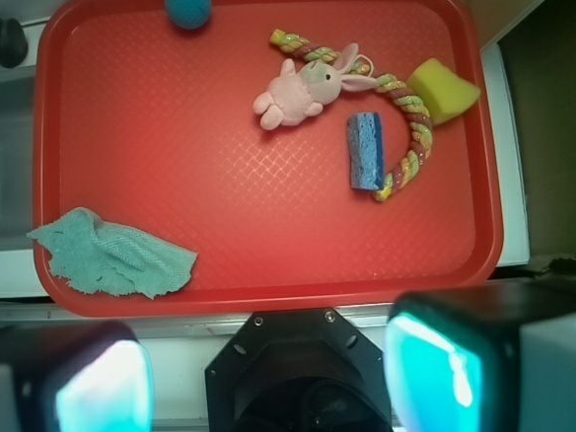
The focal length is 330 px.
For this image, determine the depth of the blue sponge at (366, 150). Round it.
about 0.27 metres
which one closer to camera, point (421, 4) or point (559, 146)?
point (559, 146)
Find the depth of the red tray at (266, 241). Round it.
about 0.29 metres
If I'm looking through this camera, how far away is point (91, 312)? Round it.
about 0.27 metres
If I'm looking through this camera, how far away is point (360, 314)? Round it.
about 0.28 metres
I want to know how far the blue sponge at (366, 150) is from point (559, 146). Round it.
about 0.17 metres
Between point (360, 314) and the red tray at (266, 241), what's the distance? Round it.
about 0.10 metres
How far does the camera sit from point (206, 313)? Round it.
about 0.27 metres
